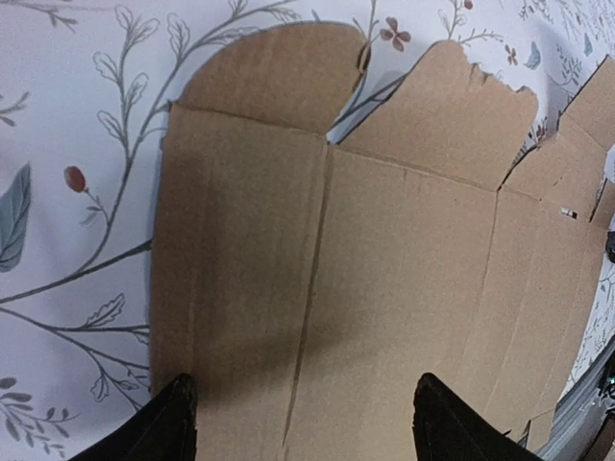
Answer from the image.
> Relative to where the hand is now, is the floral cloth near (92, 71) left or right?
left
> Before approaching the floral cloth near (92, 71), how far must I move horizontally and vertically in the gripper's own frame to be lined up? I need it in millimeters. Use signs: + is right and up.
-61, 96
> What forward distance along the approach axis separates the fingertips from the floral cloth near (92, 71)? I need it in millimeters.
22
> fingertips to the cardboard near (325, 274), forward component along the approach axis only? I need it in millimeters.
29
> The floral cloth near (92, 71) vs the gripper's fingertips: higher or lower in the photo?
Higher.
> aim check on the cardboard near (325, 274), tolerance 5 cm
Yes.
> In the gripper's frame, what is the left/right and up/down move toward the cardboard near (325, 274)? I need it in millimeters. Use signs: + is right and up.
6, 27
